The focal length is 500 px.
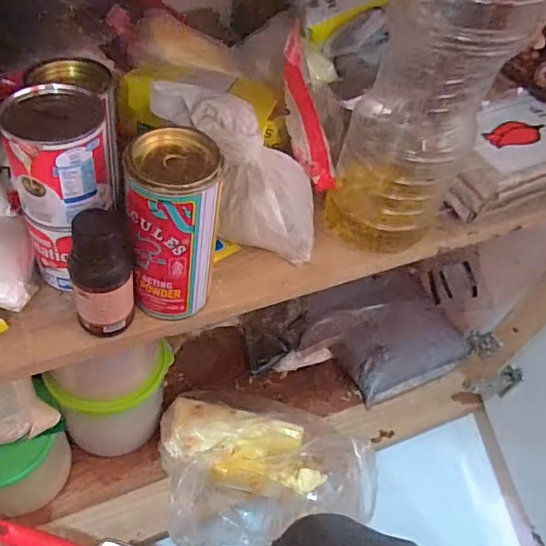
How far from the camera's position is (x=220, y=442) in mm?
600

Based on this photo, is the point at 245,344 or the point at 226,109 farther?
the point at 245,344

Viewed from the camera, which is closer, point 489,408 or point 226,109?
point 226,109

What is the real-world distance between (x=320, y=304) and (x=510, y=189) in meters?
0.409

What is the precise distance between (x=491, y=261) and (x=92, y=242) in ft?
2.127

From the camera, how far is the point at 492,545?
2.640 ft

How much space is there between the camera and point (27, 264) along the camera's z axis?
0.396 m

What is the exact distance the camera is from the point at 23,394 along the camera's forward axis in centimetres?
51.1

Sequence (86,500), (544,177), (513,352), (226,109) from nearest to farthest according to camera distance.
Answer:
(226,109) < (544,177) < (86,500) < (513,352)

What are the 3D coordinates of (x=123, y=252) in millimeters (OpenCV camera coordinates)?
(-113, -15, 368)

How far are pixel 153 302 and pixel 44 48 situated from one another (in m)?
0.315

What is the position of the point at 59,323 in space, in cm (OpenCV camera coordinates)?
(-19.0, 4.4, 42.2)

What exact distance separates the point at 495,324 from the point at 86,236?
68.3 centimetres

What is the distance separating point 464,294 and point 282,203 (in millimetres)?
512

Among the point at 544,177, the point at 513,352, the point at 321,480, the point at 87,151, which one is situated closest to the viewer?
the point at 87,151

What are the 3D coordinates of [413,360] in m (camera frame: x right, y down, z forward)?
(0.224, 0.147, 0.865)

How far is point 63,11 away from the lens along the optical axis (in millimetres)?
530

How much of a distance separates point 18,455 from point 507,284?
2.344 feet

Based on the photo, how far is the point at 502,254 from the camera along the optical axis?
80.5 cm

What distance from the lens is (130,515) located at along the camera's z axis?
2.134 feet

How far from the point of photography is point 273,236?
479 millimetres

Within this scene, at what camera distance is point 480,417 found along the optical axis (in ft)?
2.999

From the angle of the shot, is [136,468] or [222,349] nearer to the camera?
[136,468]
